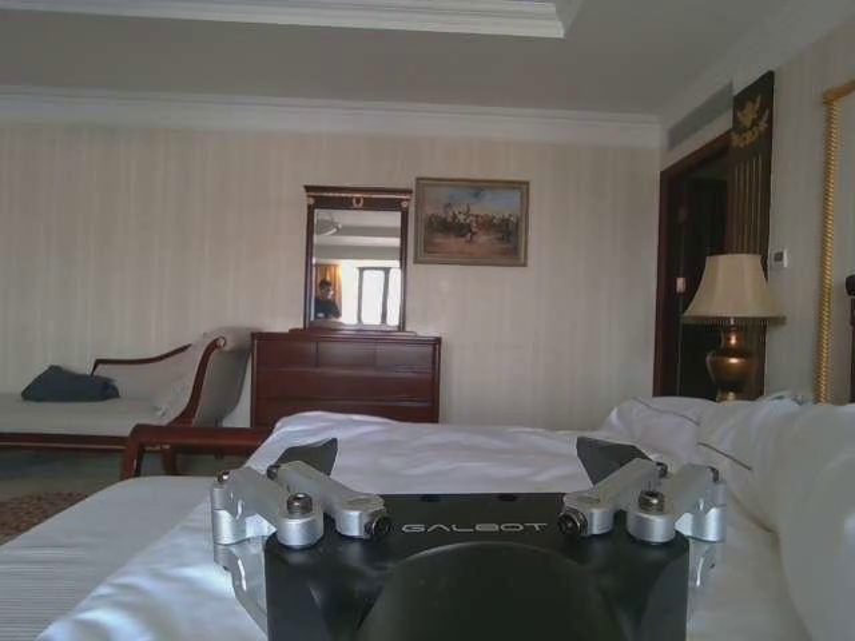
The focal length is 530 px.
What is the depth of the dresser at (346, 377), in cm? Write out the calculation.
True size: about 113.6 cm
Edges: (253, 377), (438, 377)
Apparent size = 438 - 253 = 185 px
Distance from the camera = focal length * true size / apparent size = 530 * 113.6 / 185 = 325.4 cm
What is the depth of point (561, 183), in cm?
376.8
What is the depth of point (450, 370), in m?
3.741
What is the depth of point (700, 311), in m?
2.480
